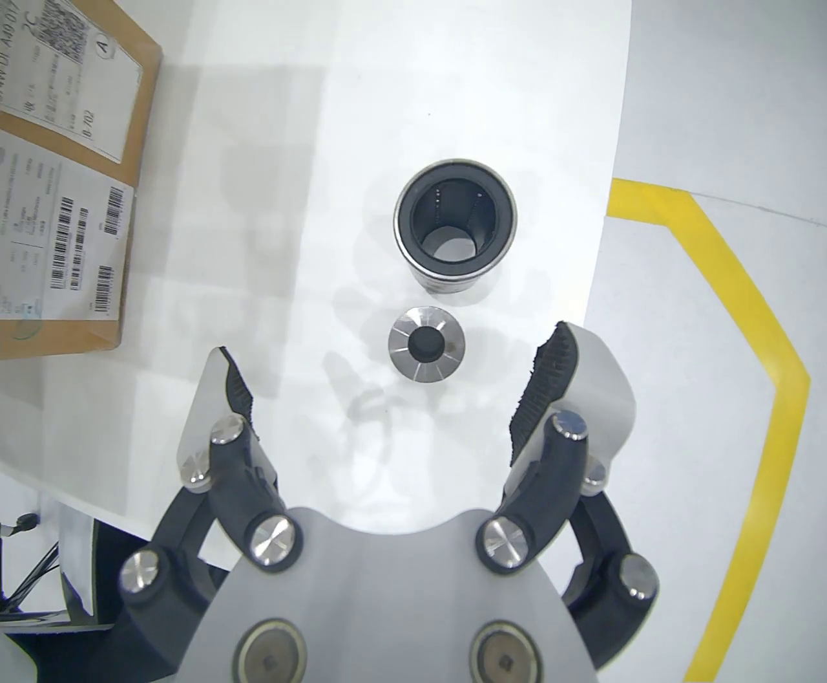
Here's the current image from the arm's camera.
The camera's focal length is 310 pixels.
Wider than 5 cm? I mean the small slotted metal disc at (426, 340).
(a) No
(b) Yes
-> a
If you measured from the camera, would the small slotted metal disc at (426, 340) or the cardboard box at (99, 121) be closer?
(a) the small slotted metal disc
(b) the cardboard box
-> a
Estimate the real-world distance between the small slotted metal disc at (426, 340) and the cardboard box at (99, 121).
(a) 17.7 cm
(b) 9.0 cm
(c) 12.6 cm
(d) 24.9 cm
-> d
